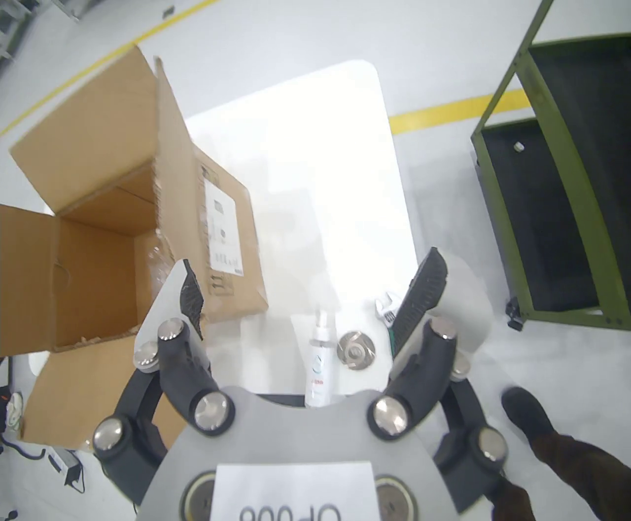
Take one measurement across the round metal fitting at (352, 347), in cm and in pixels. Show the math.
Physical size ≈ 5.6 cm
Opposite edges: (341, 336), (370, 364)
Size in the image = √((370 − 341)² + (364 − 336)²) = 40 px
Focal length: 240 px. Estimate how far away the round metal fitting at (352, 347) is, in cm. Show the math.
Distance from the camera = focal length × physical size / size in the image = 240 × 5.6 / 40 = 33.6 cm
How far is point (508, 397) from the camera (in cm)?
72.6
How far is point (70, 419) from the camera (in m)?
0.24
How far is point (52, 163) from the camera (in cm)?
33.8
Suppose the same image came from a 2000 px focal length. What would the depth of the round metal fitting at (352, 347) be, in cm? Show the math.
Distance from the camera = focal length × physical size / size in the image = 2000 × 5.6 / 40 = 280.0 cm
